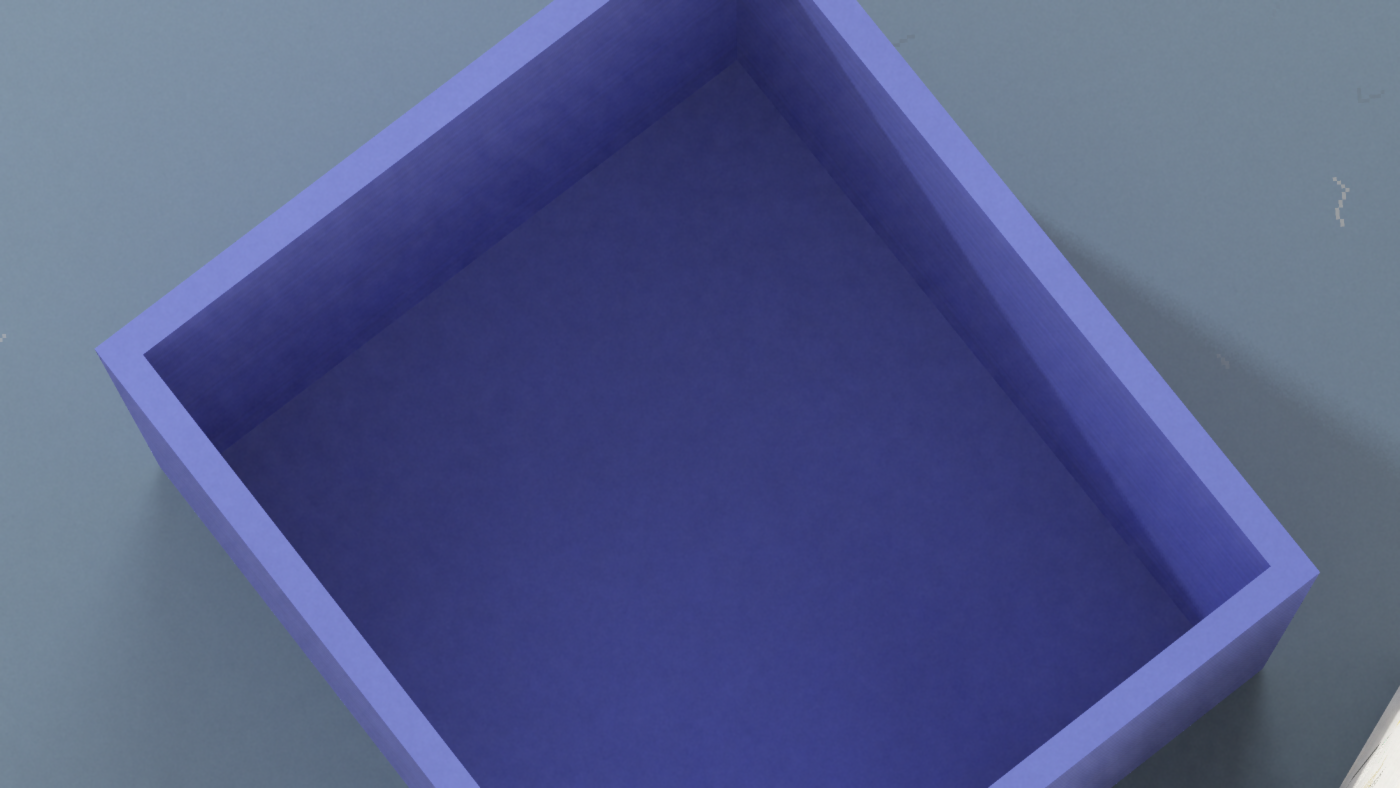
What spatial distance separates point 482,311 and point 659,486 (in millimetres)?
34

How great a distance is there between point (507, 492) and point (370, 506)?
0.019 m

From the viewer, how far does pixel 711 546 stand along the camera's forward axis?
82.2 centimetres

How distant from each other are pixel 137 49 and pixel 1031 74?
0.404ft

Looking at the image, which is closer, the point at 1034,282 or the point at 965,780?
the point at 1034,282

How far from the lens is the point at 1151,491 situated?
0.777 meters

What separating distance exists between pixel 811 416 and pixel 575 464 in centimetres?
3.3

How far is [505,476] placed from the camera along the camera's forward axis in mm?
824

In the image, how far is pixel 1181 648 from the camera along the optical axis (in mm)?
737

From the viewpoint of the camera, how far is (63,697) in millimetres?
822

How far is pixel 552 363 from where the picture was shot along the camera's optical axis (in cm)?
82.7

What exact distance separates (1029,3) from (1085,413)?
8.1 cm

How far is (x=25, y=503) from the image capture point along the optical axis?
2.714 feet

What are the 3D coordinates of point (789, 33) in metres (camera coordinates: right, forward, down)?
(0.012, 0.784, -0.046)

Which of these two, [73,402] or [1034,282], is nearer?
[1034,282]

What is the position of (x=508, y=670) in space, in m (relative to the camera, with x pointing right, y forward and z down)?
(-0.026, 0.819, 0.037)

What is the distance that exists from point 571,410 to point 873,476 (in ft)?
0.137

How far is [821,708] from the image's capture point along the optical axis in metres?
0.818

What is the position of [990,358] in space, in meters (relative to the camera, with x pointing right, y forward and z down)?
(0.039, 0.817, -0.005)

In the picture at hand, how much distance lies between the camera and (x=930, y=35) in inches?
33.00
